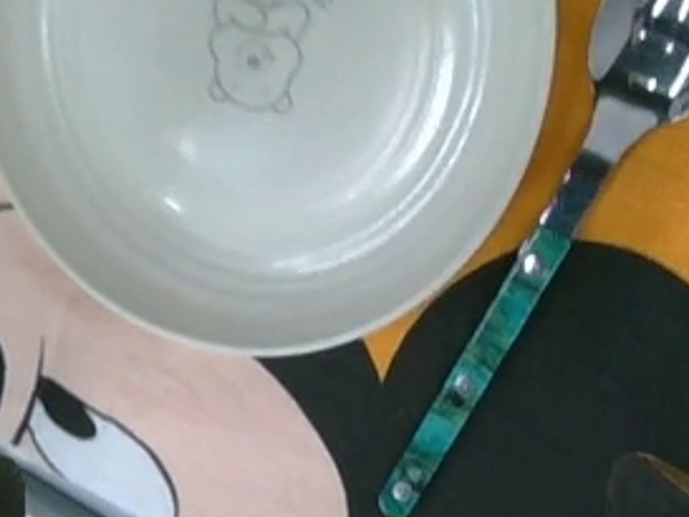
Operator: the depth at the spot at pixel (493, 59) (inches)?
Robot: 11.5 inches
Operator: Determine the additional camera distance of the spot at pixel (16, 69) over the spot at pixel (442, 258). Measure in inches.
Robot: 1.8 inches
Operator: Find the depth of the spot at pixel (329, 81). Measure in inches.
Robot: 12.6 inches
